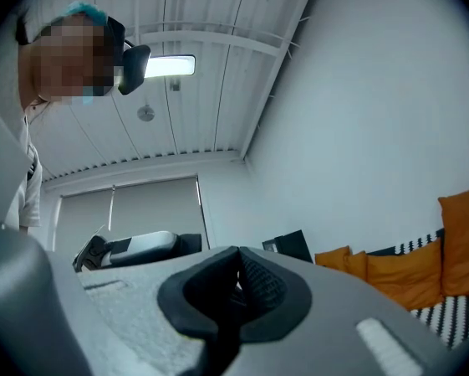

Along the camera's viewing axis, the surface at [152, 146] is 214 cm out.
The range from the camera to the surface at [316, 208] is 129 cm.
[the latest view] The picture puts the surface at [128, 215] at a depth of 205 cm.
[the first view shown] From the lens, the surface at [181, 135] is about 214 cm away.
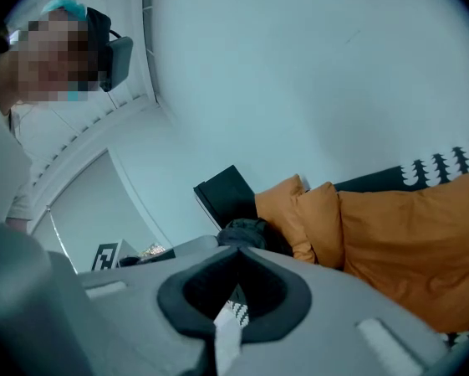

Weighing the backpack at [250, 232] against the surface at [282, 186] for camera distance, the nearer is the backpack at [250, 232].
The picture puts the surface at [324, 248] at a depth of 43 cm.
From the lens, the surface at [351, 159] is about 36 cm away.
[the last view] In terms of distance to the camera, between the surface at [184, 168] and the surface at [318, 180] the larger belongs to the surface at [184, 168].
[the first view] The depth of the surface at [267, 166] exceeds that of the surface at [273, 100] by 48 cm.
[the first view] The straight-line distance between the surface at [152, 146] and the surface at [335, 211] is 299 cm.
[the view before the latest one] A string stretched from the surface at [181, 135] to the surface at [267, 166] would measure 167 cm.
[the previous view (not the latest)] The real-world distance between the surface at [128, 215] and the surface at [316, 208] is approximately 312 cm.
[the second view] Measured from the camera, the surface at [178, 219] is 160 cm away.
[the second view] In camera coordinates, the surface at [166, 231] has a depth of 153 cm.
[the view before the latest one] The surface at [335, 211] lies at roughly 105 cm from the camera.
